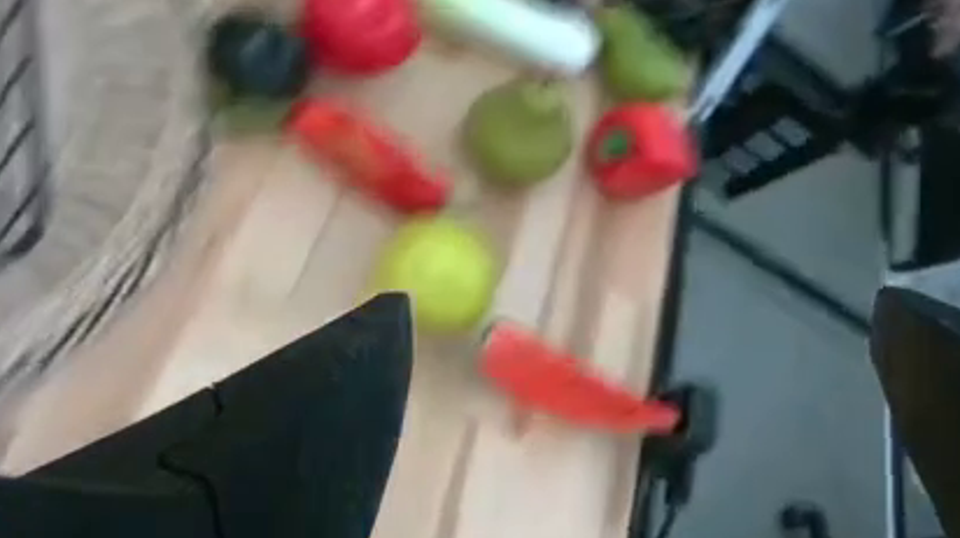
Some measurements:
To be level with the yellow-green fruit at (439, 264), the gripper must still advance 30.6 cm.
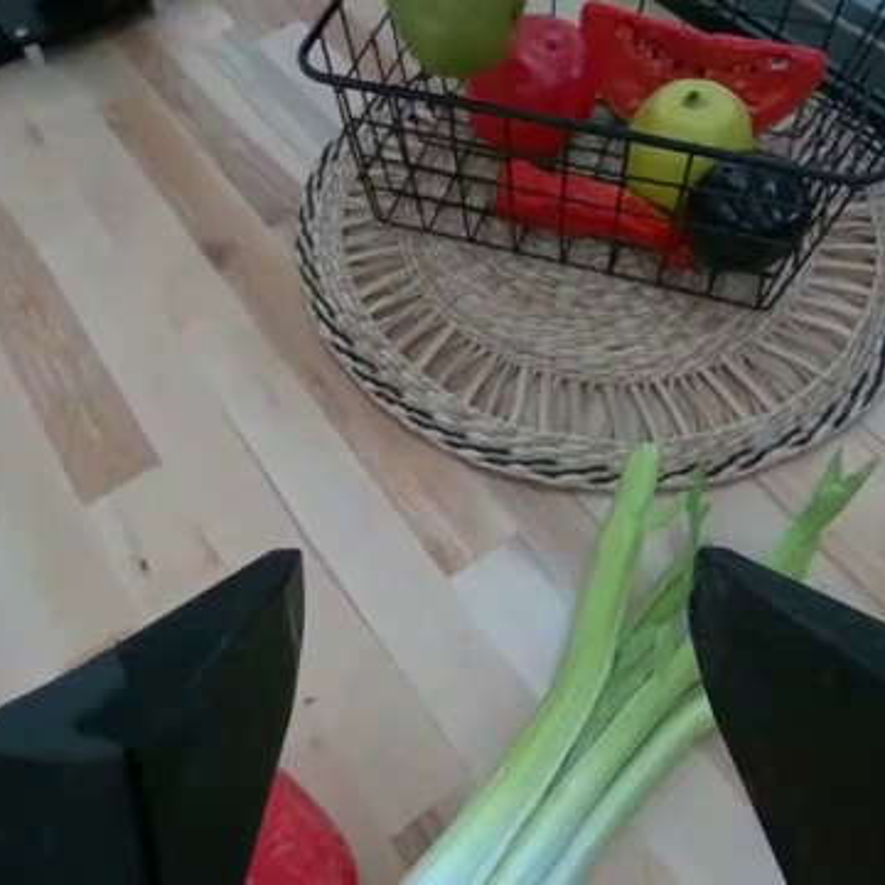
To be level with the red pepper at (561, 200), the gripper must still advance 38.2 cm.
